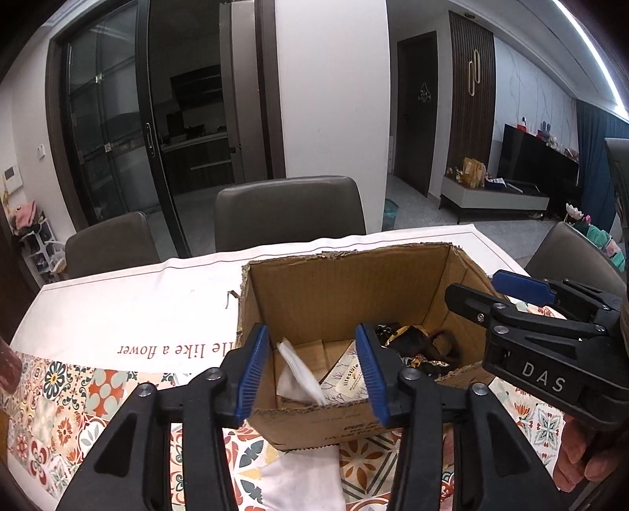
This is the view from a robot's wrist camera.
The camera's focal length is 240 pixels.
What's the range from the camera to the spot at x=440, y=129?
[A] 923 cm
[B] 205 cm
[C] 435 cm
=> [B] 205 cm
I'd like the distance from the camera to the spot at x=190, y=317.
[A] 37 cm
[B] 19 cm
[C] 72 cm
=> [A] 37 cm
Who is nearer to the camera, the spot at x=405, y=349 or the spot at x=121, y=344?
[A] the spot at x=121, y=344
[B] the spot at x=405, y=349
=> [B] the spot at x=405, y=349
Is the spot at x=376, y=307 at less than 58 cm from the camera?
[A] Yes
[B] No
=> [A] Yes
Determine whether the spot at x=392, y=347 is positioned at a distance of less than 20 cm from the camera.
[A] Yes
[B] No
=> [B] No
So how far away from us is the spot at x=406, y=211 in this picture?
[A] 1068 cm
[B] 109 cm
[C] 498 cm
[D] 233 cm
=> [D] 233 cm
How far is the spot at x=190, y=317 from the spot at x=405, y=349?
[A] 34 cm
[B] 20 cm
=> [A] 34 cm
